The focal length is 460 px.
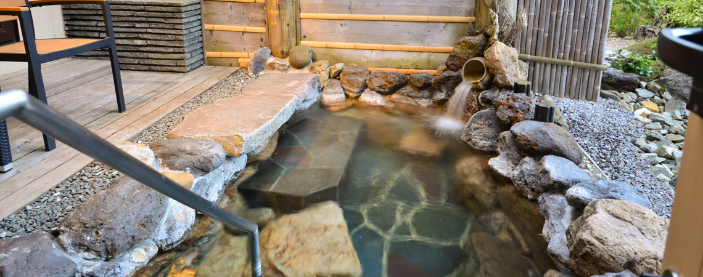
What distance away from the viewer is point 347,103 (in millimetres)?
5141

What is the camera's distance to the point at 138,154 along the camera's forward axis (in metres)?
2.60

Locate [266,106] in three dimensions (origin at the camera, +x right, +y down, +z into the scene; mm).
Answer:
(-703, -262, 3779)

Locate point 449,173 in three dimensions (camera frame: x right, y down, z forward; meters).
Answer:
(0.75, 0.27, 3.51)

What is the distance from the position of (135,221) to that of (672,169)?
11.6 feet

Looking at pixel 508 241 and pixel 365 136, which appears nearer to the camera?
pixel 508 241

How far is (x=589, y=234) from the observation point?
7.01ft

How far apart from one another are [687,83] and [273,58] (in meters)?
4.34

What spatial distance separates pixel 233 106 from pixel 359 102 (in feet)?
5.73

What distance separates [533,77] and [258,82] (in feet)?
9.06

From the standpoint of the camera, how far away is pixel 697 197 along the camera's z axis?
54 centimetres

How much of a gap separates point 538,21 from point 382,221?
2.80 m

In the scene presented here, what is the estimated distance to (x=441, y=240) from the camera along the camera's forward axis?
2717mm

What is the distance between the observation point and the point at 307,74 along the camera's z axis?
197 inches

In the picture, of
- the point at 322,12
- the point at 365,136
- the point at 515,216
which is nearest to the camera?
the point at 515,216

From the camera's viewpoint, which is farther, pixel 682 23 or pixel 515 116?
pixel 682 23

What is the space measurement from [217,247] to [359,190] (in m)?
1.08

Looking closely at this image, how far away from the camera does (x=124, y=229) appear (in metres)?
2.19

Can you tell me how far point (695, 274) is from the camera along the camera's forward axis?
550 millimetres

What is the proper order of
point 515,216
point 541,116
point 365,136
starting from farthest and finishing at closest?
point 365,136, point 541,116, point 515,216

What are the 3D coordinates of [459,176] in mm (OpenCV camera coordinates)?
(817, 291, 3463)

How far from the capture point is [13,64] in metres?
4.52

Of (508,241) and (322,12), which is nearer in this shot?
(508,241)
